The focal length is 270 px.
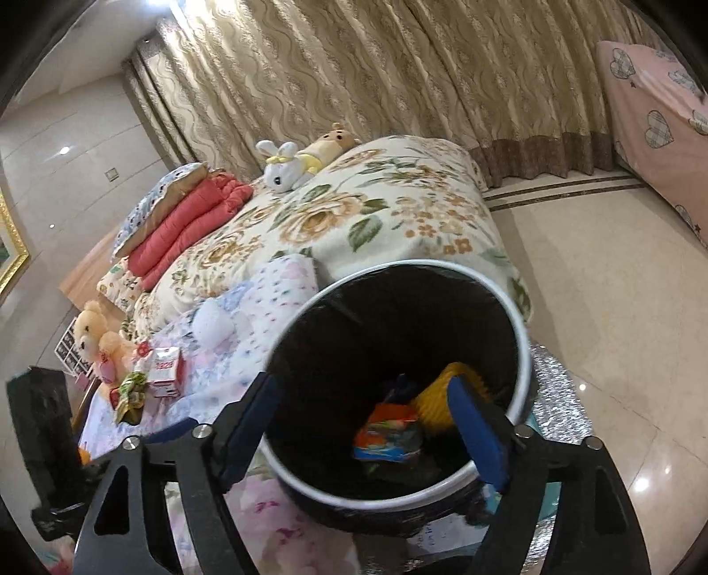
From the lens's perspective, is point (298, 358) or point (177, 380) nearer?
point (298, 358)

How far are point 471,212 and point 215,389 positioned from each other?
491mm

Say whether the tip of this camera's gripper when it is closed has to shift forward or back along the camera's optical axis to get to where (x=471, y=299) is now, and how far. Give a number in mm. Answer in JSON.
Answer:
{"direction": "forward", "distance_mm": 76}

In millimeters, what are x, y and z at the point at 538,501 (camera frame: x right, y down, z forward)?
(45, 49, 43)

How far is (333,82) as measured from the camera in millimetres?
1053

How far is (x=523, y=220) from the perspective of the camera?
1006 mm

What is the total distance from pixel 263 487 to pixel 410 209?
410 mm

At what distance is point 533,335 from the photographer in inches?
25.23

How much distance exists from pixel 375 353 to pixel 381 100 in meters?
1.418

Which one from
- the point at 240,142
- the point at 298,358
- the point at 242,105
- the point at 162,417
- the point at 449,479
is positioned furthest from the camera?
the point at 240,142

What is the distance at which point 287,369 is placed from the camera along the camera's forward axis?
0.758 feet

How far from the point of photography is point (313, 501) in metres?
0.148

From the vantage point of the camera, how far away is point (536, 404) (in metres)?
0.354

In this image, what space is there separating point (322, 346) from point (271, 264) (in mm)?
261

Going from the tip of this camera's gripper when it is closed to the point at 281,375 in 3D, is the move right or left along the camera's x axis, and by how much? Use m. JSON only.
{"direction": "left", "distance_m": 0.068}

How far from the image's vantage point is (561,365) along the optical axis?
0.379m

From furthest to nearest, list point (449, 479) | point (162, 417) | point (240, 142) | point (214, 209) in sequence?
point (240, 142) > point (214, 209) > point (162, 417) > point (449, 479)

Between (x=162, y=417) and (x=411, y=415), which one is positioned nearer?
(x=411, y=415)

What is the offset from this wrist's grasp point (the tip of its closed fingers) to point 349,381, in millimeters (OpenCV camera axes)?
(-12, 46, 153)

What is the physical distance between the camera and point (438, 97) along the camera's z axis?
100.9cm

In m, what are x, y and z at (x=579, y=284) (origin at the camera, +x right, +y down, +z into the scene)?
(0.707, -0.064, 0.668)

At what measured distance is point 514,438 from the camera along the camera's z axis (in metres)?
0.068

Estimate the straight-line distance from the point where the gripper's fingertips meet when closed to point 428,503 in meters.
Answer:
0.079

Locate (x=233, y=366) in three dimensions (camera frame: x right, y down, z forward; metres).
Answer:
(-0.155, 0.076, 0.302)

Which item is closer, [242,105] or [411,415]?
[411,415]

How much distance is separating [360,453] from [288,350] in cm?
12.2

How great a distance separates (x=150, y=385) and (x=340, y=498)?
331 mm
